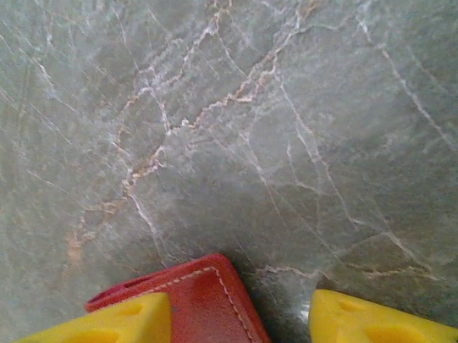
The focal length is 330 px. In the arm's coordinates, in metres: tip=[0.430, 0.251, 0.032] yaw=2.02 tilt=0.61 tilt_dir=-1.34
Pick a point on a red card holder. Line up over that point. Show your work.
Red card holder: at (220, 342)
Spot straight below the gripper: (249, 295)
Offset right in the image ~ -0.007 m
Offset up in the image ~ -0.018 m
Image right, in the arm's axes = (cos(yaw), sin(yaw)) = (cos(2.02), sin(2.02)) = (-0.434, 0.901)
Image up, in the arm's axes = (-sin(yaw), cos(yaw)) = (-0.901, -0.434)
Move = offset right * image right + offset up * image up = -0.007 * (-0.434, 0.901) + (-0.018) * (-0.901, -0.434) = (0.019, 0.002) m
New position = tip + move = (0.430, 0.251) + (0.019, 0.002) = (0.449, 0.253) m
Length of the move = sqrt(0.019**2 + 0.002**2) = 0.019 m
Already lined up (within 0.02 m)? 0.019 < 0.02, so yes
